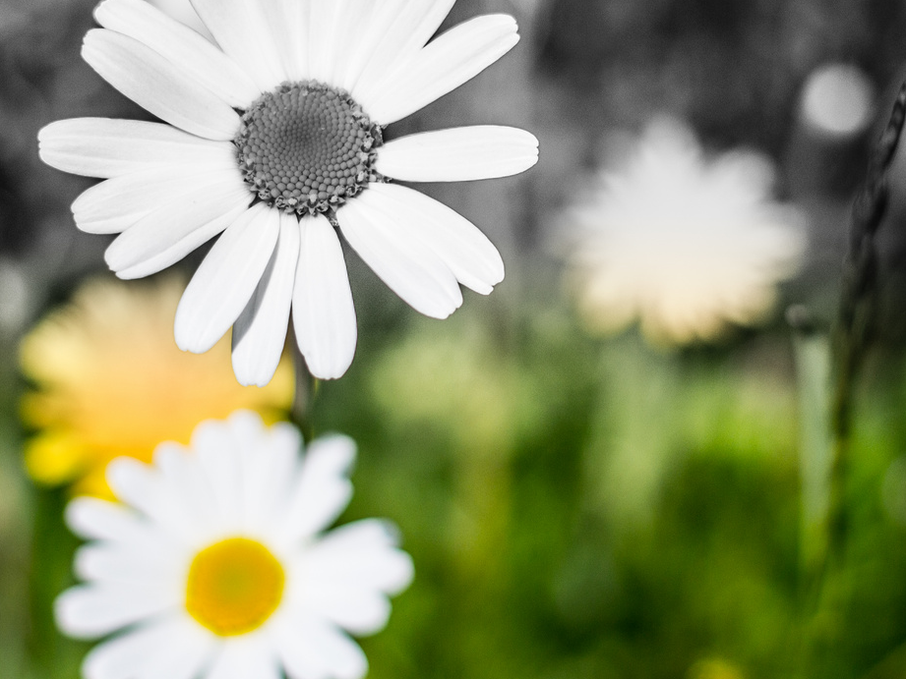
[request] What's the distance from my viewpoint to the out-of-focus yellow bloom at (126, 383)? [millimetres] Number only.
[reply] 222
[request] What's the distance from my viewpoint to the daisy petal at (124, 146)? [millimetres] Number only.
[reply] 133
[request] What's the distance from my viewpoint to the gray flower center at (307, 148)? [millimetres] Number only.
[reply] 137
